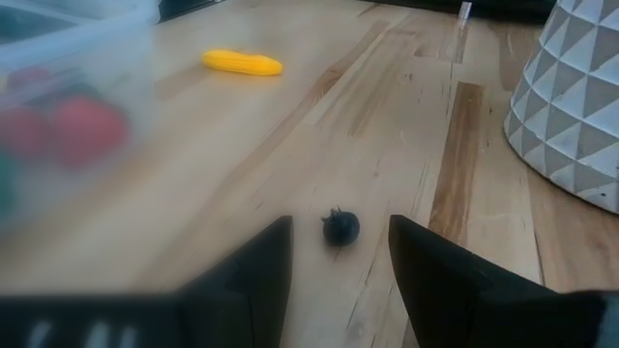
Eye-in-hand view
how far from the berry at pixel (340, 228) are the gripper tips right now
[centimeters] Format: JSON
{"result_cm": 1.5}
